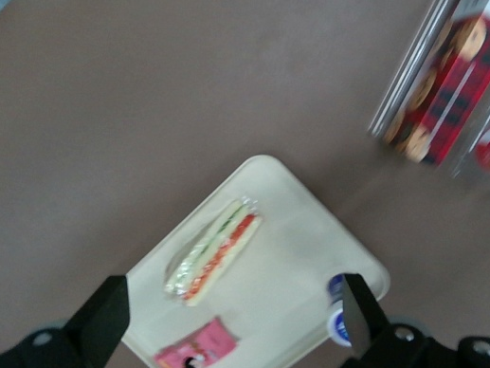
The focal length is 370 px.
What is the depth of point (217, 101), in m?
0.487
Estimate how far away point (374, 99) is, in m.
0.459
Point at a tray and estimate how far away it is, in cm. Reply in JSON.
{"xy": [271, 301], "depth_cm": 52.7}
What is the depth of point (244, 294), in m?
0.530
